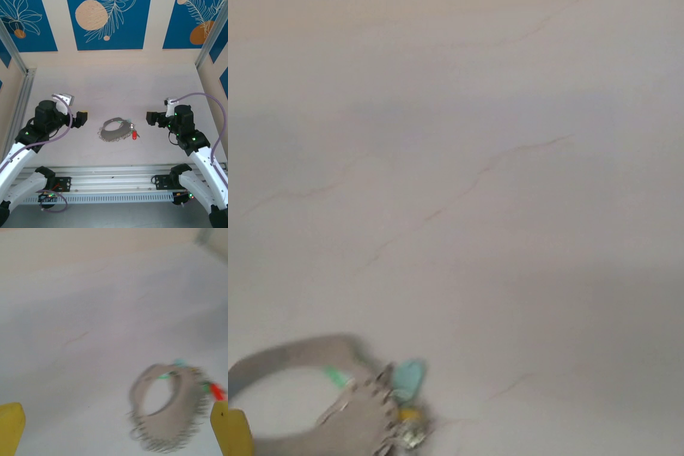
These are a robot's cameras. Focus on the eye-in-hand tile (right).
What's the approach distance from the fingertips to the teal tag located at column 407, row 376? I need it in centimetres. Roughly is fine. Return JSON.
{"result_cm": 19}
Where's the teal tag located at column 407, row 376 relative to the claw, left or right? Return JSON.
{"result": "left"}
